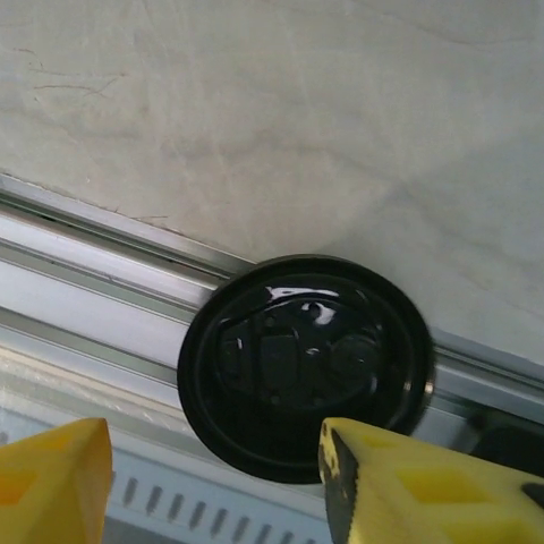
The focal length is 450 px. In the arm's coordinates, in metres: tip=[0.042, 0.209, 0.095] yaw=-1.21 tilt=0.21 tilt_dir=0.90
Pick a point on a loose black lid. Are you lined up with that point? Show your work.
Loose black lid: pixel (304, 368)
Going straight down, the gripper lands at: (234, 319)
Error right in the image ≈ 0.027 m
Error up in the image ≈ -0.024 m
Image right, in the arm's axes = (cos(yaw), sin(yaw)) = (cos(-1.21), sin(-1.21)) = (0.353, -0.936)
Image up, in the arm's axes = (-sin(yaw), cos(yaw)) = (0.936, 0.353)
Move = error right * image right + error up * image up = 0.027 * (0.353, -0.936) + (-0.024) * (0.936, 0.353) = (-0.013, -0.034) m
Goal = tip + move = (0.042, 0.209) + (-0.013, -0.034) = (0.029, 0.175) m
Length of the move = sqrt((-0.013)^2 + (-0.034)^2) = 0.036 m
Lined up (within 0.02 m)? 0.036 >= 0.02, so no
